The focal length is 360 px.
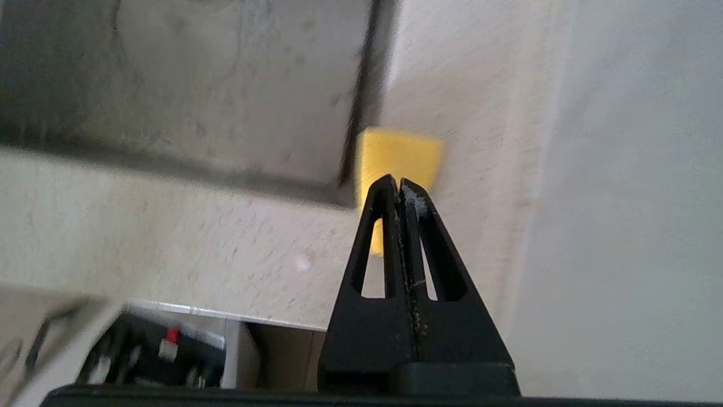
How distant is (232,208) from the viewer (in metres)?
0.292

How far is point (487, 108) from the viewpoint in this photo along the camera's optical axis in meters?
0.301

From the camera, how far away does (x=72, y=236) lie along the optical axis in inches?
11.16

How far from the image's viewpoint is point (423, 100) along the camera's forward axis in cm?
30.0

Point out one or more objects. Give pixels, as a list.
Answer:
- yellow sponge (401, 155)

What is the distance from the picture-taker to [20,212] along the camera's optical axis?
281mm

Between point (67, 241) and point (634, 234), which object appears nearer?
point (634, 234)

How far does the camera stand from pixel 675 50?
19.9cm

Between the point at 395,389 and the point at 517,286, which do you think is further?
the point at 517,286

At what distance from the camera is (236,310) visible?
0.292m

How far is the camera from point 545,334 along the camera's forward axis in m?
0.258

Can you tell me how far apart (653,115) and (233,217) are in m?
0.290

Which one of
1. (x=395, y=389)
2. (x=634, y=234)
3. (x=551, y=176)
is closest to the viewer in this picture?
(x=395, y=389)

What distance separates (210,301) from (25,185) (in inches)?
6.63

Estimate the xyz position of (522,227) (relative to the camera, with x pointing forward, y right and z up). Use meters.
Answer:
(0.290, 0.130, -0.017)

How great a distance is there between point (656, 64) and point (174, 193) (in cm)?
33.8

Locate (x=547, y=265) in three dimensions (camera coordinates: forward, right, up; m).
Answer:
(0.268, 0.138, -0.044)

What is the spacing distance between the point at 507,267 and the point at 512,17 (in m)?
0.208
